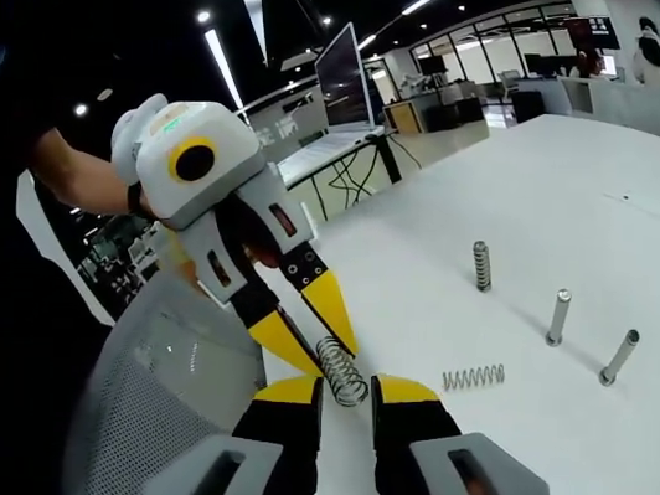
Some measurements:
Distance from camera: which is greater, the surface at (220, 70) or the surface at (392, 302)? Reply in plain English.
I think the surface at (220, 70).

the depth at the surface at (412, 371)? Reply in plain English.
Estimated at 8.4 inches.

Please tell me the depth of the surface at (408, 376) as seen from the camera. Reply in plain English.
Depth: 8.3 inches.

